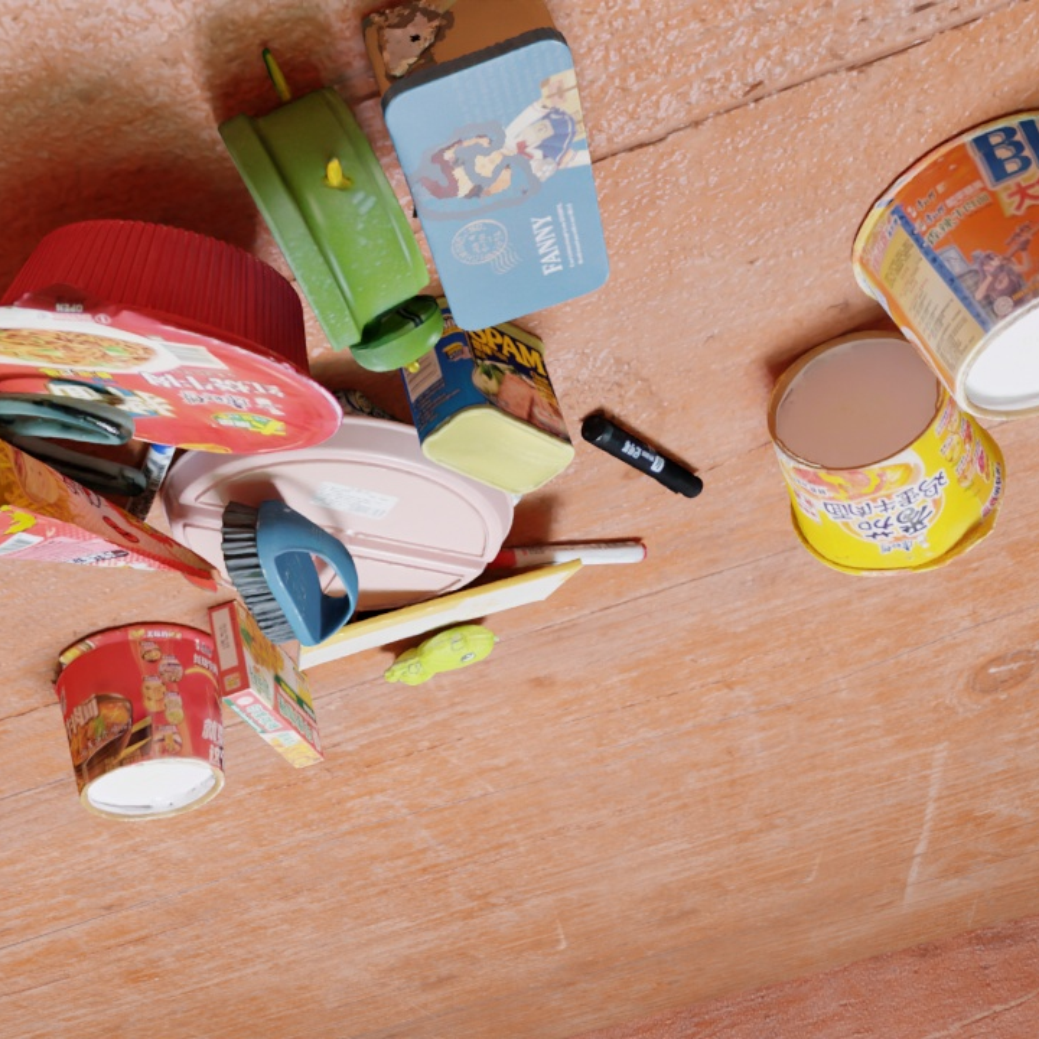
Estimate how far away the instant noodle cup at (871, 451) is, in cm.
85.6
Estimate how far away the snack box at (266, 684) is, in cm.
103.0
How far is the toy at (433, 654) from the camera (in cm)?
107.7
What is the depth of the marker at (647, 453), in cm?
91.4
